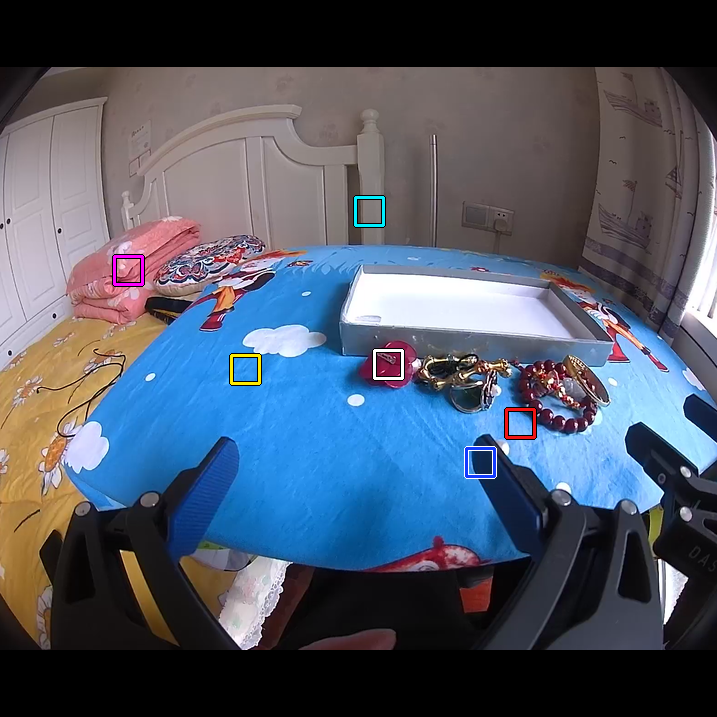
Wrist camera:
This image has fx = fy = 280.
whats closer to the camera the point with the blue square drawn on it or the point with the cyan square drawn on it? point with the blue square drawn on it
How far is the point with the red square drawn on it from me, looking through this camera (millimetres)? 183
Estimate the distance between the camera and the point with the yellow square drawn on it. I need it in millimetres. 245
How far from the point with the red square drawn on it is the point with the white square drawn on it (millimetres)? 112
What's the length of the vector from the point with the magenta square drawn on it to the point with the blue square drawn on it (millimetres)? 1116
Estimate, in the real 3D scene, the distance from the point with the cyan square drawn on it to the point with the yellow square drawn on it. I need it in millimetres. 778
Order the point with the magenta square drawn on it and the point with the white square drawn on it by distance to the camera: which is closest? point with the white square drawn on it
